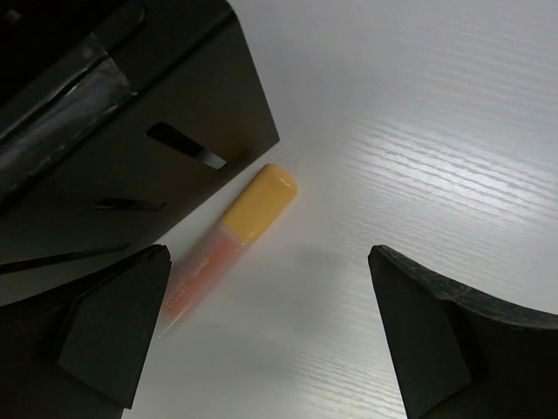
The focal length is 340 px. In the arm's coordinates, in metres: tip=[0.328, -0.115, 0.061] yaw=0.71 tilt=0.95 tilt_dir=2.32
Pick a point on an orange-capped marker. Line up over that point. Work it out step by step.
Orange-capped marker: pixel (272, 189)
Going straight down, the gripper lands at: (276, 247)
Offset right in the image ≈ -0.001 m
Offset up in the image ≈ 0.033 m
Image right, in the arm's axes = (cos(yaw), sin(yaw)) = (cos(0.71), sin(0.71)) = (0.758, 0.652)
Image up, in the arm's axes = (-sin(yaw), cos(yaw)) = (-0.652, 0.758)
Move = offset right × image right + offset up × image up = -0.001 × (0.758, 0.652) + 0.033 × (-0.652, 0.758) = (-0.022, 0.024) m
Target = tip + move = (0.328, -0.115) + (-0.022, 0.024) = (0.306, -0.091) m
Length of the move = √((-0.022)² + 0.024²) = 0.033 m
Lined up to begin with (within 0.02 m)? 0.033 ≥ 0.02, so no
